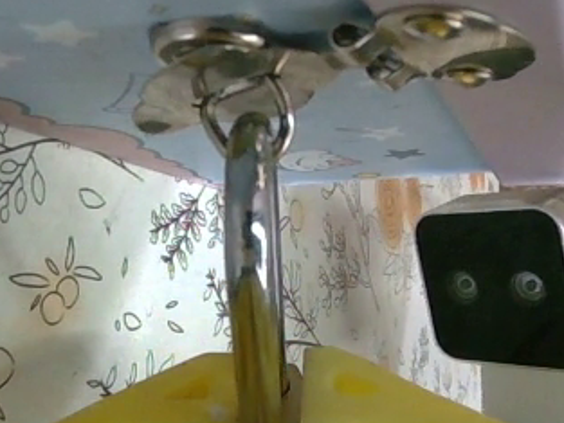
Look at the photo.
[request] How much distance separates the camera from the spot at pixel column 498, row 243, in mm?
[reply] 180 millimetres
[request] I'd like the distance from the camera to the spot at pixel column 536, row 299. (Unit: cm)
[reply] 17.7 centimetres
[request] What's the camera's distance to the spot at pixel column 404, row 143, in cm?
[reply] 10.9 centimetres
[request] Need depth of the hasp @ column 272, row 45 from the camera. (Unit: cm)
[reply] 6.4 centimetres
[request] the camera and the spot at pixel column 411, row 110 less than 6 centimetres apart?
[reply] no
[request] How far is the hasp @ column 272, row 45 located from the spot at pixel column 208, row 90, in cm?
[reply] 0.9 centimetres
